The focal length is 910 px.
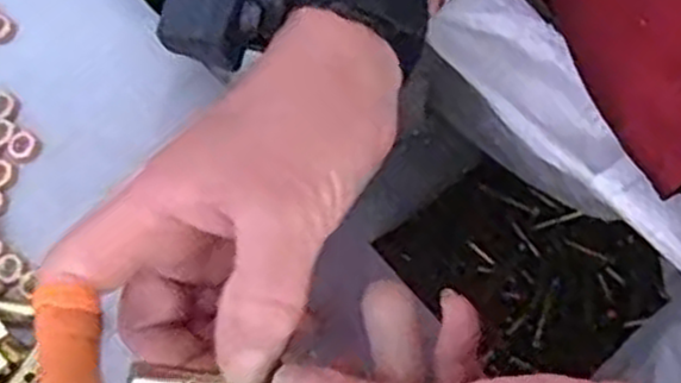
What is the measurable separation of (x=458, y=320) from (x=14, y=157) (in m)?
0.211

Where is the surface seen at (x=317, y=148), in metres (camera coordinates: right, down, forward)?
(-0.007, -0.014, 0.296)

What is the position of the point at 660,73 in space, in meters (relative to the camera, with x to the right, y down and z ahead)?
(0.107, -0.040, 0.295)

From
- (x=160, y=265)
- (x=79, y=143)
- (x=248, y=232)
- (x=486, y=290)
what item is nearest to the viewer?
(x=248, y=232)

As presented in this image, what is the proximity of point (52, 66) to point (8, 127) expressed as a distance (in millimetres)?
33

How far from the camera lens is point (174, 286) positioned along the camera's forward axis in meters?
0.321

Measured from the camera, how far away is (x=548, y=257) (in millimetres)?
661

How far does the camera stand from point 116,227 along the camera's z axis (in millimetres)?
300

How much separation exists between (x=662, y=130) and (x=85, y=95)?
245 mm

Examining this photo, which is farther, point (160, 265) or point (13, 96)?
point (13, 96)

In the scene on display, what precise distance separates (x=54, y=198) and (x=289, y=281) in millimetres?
155

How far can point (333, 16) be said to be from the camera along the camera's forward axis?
31.5 cm

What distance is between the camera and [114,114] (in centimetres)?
40.2

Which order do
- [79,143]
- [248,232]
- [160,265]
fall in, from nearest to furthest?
[248,232] → [160,265] → [79,143]

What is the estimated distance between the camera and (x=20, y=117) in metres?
0.404

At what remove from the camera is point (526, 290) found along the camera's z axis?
0.657m

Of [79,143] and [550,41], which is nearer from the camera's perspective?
[550,41]

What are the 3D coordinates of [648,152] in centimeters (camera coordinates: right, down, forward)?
(11.1, -1.4, 31.9)

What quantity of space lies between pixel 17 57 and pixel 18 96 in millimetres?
21

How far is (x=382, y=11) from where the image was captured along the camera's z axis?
12.48 inches

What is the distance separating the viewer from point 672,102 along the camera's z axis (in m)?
0.297

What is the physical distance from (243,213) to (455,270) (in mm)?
395

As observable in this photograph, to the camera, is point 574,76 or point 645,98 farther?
point 574,76
